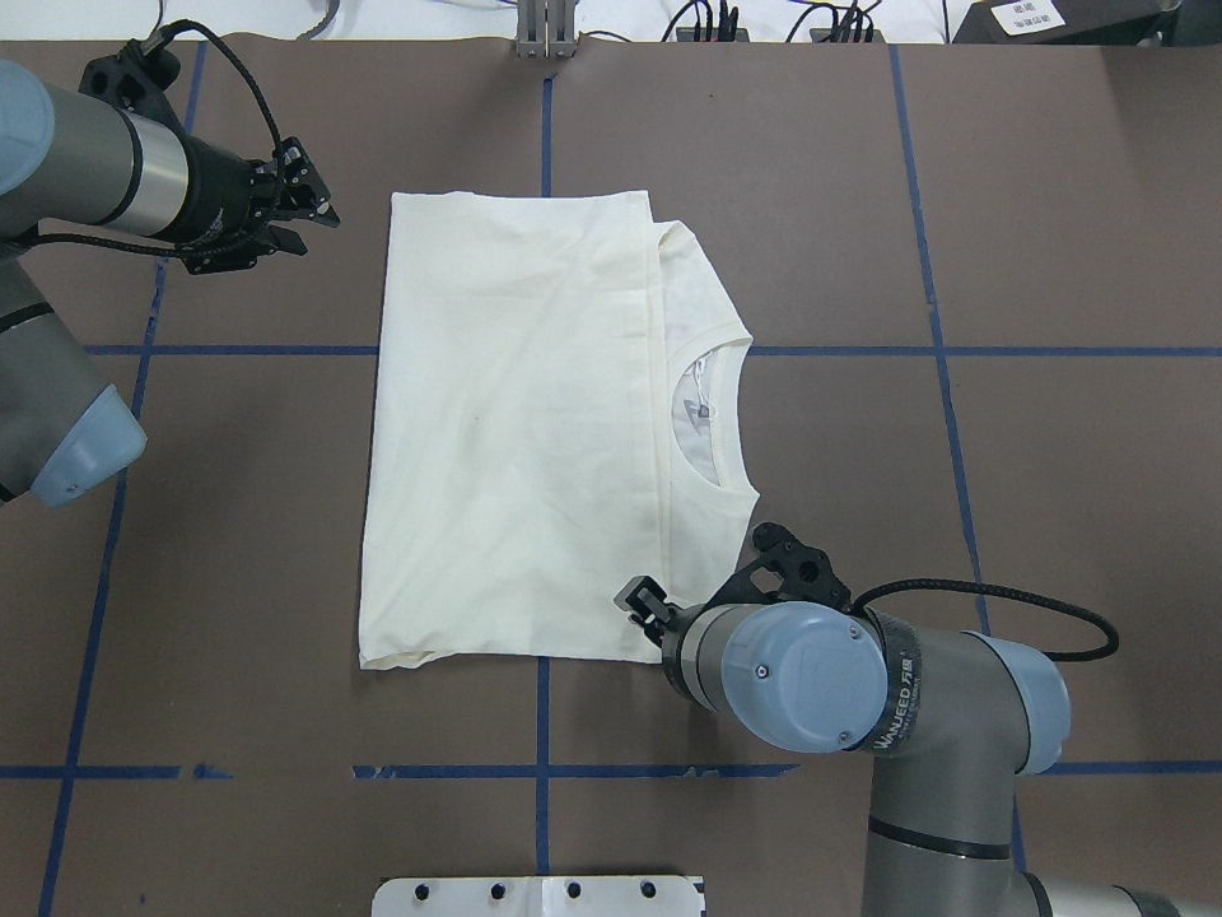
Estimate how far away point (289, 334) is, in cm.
90.0
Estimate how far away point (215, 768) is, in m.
0.76
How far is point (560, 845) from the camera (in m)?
0.74
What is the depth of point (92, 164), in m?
0.51
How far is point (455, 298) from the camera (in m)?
0.90
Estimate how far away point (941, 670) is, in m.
0.49
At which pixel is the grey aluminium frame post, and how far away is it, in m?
(545, 28), 0.994 m
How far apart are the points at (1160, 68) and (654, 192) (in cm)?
61.9
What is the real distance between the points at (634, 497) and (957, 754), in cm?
40.6
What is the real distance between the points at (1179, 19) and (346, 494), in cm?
120.1
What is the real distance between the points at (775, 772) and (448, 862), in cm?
28.5
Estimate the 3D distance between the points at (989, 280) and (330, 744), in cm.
79.5
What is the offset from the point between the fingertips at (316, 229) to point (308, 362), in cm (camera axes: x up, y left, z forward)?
-10.0, 4.4, 12.8
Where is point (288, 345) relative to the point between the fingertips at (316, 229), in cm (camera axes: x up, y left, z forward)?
-8.3, 6.6, 13.3
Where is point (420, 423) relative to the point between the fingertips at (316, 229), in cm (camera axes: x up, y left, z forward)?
-16.3, -7.5, 9.0
